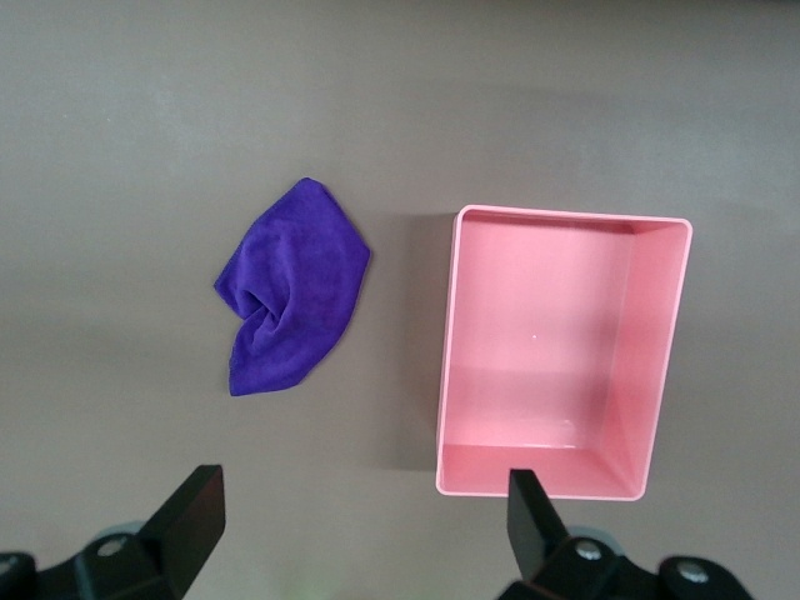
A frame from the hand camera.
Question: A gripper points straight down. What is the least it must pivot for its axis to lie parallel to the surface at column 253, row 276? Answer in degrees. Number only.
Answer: 72

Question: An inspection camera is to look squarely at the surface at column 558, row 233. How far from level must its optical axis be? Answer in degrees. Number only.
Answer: 89

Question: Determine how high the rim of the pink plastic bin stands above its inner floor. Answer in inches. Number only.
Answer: 4

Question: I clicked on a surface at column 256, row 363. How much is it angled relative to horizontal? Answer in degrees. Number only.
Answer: 8

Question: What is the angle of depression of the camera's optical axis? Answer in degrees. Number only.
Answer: 78

